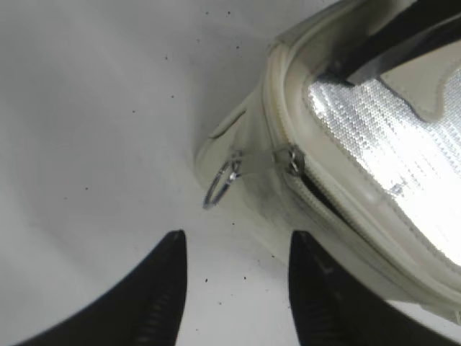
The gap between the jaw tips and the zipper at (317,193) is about 41 millimetres.
